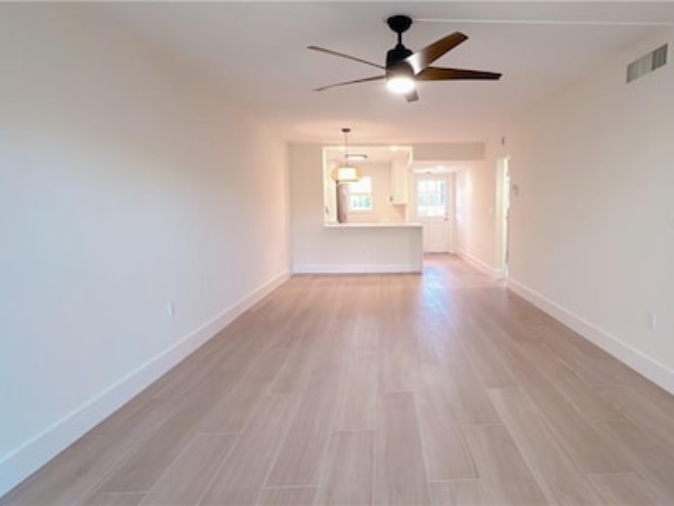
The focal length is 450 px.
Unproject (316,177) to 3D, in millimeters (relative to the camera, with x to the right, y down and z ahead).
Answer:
(-308, -1324, 8037)

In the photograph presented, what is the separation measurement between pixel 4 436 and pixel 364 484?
156 centimetres

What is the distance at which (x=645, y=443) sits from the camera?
2.08 metres

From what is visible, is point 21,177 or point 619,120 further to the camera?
point 619,120

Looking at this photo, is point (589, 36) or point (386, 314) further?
point (386, 314)

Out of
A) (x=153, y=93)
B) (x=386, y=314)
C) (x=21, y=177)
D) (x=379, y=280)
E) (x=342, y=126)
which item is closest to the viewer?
(x=21, y=177)

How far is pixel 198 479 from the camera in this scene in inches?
83.3

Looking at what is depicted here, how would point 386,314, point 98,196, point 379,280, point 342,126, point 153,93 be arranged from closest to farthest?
point 98,196, point 153,93, point 386,314, point 342,126, point 379,280

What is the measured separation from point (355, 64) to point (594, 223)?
2.41 meters

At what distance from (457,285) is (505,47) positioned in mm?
4205

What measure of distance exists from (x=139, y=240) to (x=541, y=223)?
13.3 ft

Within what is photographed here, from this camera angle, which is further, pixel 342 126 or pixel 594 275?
pixel 342 126

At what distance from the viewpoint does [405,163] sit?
9.97m

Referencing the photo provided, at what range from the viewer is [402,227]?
810 centimetres

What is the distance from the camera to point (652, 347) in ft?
9.33

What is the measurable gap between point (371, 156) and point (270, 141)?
12.1ft

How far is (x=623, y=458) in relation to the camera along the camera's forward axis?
6.45ft

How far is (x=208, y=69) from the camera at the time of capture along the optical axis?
379 cm

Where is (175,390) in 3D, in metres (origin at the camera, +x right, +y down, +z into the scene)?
(-1.03, 0.91, 3.17)

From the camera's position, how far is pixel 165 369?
350 centimetres

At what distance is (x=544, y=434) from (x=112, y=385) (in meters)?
2.48

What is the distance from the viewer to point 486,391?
282 cm

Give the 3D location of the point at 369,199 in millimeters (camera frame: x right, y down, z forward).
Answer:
(877, -1334, 11286)
